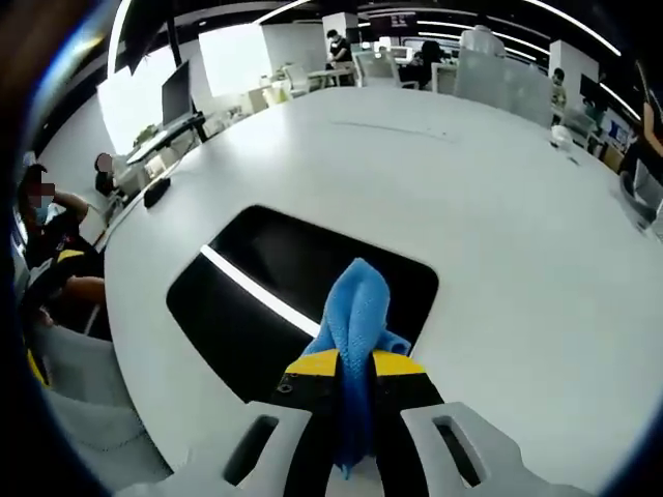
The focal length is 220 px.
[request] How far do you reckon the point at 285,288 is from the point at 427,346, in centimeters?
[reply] 11.2 centimeters
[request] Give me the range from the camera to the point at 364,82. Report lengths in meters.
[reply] 1.635 meters
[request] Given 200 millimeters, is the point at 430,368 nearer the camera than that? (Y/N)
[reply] Y
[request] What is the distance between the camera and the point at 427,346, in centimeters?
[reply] 12.7 centimeters
